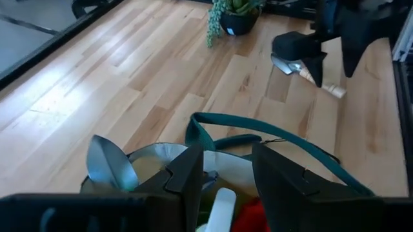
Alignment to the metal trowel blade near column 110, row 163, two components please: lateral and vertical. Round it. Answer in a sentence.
Pointing the fingers straight at the metal trowel blade near column 110, row 163 calls for a shift of 3 in to the left and 1 in down.
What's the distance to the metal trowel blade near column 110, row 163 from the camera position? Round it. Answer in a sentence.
Along the camera's viewing axis, the metal trowel blade near column 110, row 163 is 7 in out.
